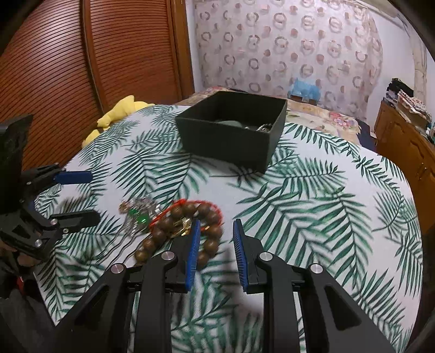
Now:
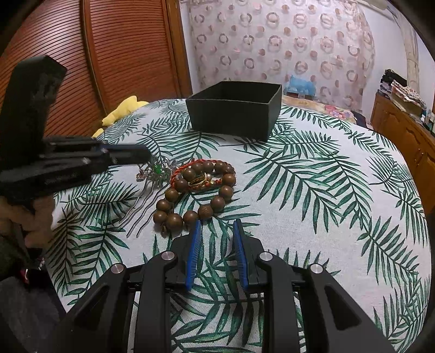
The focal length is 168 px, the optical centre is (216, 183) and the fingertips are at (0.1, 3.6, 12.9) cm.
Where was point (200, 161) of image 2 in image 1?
[181, 204]
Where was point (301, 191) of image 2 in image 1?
[295, 244]
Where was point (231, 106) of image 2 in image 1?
[226, 132]
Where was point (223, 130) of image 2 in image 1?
[217, 156]
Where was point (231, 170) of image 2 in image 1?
[217, 218]
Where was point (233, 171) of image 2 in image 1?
[220, 219]
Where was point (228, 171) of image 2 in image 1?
[213, 221]
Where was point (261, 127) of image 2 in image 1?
[259, 157]
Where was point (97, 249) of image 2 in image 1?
[84, 284]
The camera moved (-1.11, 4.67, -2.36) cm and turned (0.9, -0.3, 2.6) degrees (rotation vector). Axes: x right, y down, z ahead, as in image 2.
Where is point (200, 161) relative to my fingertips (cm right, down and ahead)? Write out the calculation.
Match in image 1: (181, 204)
Lens distortion: small
Without the rotation = (181, 204) rotated by (-0.9, 0.3, -2.6) degrees = (183, 208)
Disparity in y = 208 - 161 = 47 px
Pixels from centre = 208 - 183 = 25 px
Depth = (focal length * move down - pixels from centre * move ahead) / disparity = (168 * 4.67 - 25 * (-2.36)) / 47 = (784.56 - (-59)) / 47 = 843.56 / 47 = 17.9 cm
Right of the camera = (x - centre x) * depth / focal length = (200 - 216) * 17.9 / 168 = -1.7 cm
Down from the camera = (y - centre y) * depth / focal length = (161 - 183) * 17.9 / 168 = -2.3 cm
Offset = (right, down, depth) - fingertips = (-1.7, -2.3, 17.9) - (0.1, 3.6, 12.9) = (-1.8, -5.9, 5.0) cm
Between the fingers? no
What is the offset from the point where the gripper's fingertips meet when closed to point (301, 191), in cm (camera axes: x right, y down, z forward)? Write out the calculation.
Match in image 1: (295, 244)
Lens distortion: too large to triangulate
Depth by eye ≈ 15.6 cm
Right of the camera ≈ 8.6 cm
Down from the camera ≈ 0.8 cm
Offset = (right, down, depth) - fingertips = (8.6, 0.8, 15.6) - (0.1, 3.6, 12.9) = (8.5, -2.8, 2.7) cm
Between the fingers? no
